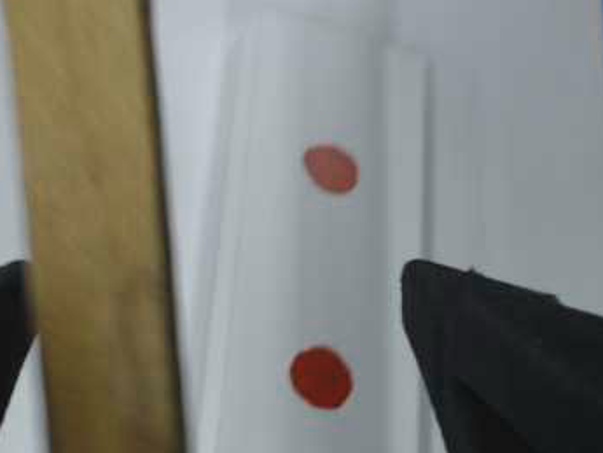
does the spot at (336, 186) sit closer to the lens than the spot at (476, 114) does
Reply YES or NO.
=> YES
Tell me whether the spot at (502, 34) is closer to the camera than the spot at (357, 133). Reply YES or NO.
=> NO
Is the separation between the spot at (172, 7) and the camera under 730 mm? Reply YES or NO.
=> YES
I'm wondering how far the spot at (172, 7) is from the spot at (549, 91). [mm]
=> 137 mm
